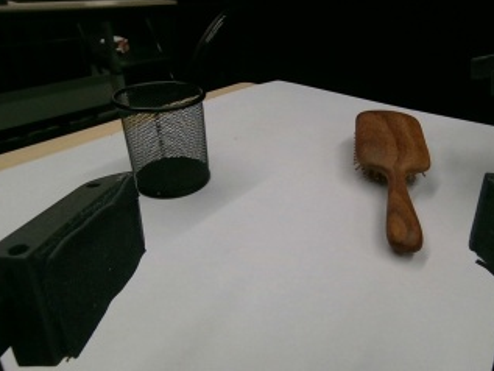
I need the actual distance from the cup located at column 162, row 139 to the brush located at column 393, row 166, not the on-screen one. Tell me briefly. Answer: ~0.234 metres
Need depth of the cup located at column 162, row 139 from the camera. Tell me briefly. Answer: Maybe 0.319 metres.
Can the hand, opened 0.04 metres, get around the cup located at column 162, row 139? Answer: no
